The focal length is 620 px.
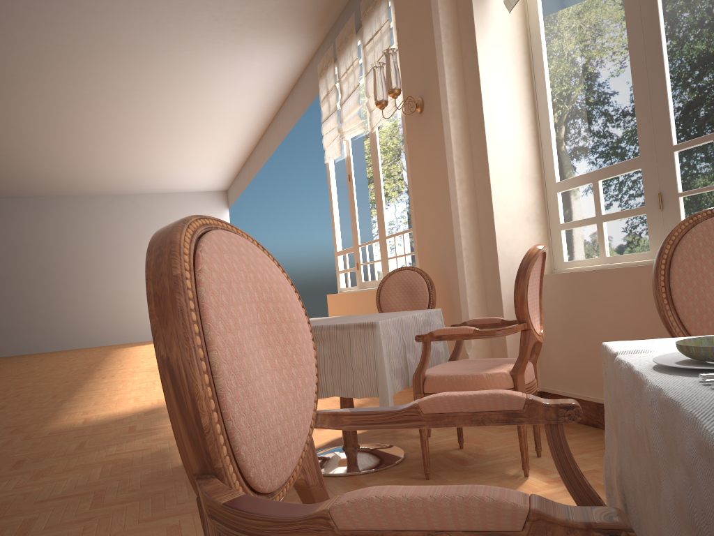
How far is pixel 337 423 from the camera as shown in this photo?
102 centimetres

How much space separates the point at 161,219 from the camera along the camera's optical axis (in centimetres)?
1695

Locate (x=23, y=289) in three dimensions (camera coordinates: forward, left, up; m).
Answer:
(15.78, 8.52, -0.35)

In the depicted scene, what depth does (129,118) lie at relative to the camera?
1024 centimetres

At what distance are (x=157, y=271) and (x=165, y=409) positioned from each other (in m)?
4.64

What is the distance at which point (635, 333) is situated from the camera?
9.30 feet

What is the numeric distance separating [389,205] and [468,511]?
5.49m

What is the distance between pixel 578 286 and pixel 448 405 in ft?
7.89

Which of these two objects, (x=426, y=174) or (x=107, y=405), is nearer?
(x=426, y=174)

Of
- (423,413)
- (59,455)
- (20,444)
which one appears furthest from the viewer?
(20,444)

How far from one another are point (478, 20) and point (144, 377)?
5833 millimetres

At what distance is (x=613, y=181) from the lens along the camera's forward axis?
3.11 meters

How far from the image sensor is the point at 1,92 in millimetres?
8539

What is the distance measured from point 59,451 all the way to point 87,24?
499 centimetres

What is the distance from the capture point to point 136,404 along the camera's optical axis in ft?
17.8

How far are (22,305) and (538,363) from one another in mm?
15509

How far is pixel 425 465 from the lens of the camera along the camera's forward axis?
101 inches

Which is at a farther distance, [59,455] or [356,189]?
[356,189]

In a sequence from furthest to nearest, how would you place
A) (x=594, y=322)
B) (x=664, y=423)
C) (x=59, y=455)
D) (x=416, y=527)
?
1. (x=59, y=455)
2. (x=594, y=322)
3. (x=664, y=423)
4. (x=416, y=527)

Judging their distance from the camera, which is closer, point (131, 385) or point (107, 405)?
point (107, 405)

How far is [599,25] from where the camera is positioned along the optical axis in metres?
3.11

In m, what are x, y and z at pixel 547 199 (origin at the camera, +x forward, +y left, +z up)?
(3.62, -1.11, 0.44)

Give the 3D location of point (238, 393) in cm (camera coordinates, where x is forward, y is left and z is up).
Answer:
(72, 14, -14)
